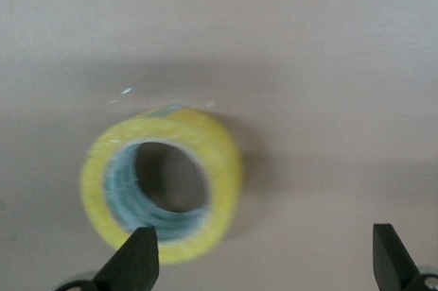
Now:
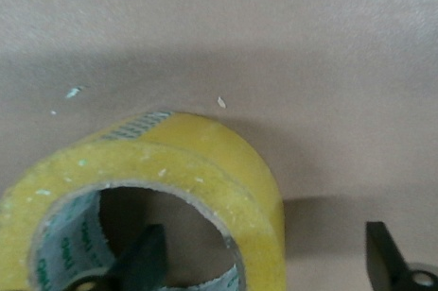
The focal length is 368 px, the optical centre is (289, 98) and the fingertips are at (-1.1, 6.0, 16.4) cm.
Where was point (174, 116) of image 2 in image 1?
[184, 108]
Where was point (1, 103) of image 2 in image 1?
[86, 93]
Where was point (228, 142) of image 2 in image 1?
[213, 125]
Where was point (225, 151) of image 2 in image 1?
[211, 129]
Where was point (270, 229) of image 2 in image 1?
[229, 171]
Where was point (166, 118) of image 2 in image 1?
[179, 109]
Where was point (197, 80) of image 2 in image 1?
[200, 89]
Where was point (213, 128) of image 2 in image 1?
[205, 117]
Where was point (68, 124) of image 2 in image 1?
[122, 108]
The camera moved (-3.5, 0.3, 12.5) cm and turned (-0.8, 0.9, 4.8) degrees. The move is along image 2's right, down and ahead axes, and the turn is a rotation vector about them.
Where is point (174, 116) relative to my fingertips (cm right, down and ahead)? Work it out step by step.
Same point in image 1: (184, 108)
Lens distortion: small
Corrected for the turn = (184, 108) rotated by (0.8, -0.9, -4.8) degrees = (179, 112)
Disparity in x = 179 - 174 = 5 px, too small to triangulate
Estimated depth ≈ 16.1 cm
Right of the camera = (x - centre x) · depth / focal length = (174 - 289) · 16.1 / 368 = -5.0 cm
Down from the camera = (y - centre y) · depth / focal length = (116 - 98) · 16.1 / 368 = 0.8 cm
Offset = (right, down, depth) - fingertips = (-5.0, 0.8, 16.1) - (-1.1, 6.0, 16.4) = (-3.9, -5.2, -0.3) cm
Would closing now pinch that exact spot? no
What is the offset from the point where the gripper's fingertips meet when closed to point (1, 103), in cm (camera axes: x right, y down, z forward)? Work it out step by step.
Same point in image 1: (86, 93)
Lens distortion: small
Corrected for the turn = (86, 93) rotated by (0.8, -0.9, -4.8) degrees = (78, 105)
Disparity in x = 78 - 1 = 77 px
Pixels from centre = 78 - 289 = -211 px
Depth = (focal length · move right - pixels from centre · move ahead) / disparity = (368 · (-3.5) - (-211) · 12.5) / 77 = (-1288 - (-2637.5)) / 77 = 1349.5 / 77 = 17.5 cm
Right of the camera ≈ -13.9 cm
Down from the camera ≈ 0.2 cm
Offset = (right, down, depth) - fingertips = (-13.9, 0.2, 17.5) - (-1.1, 6.0, 16.4) = (-12.8, -5.8, 1.1) cm
Would closing now pinch that exact spot? no
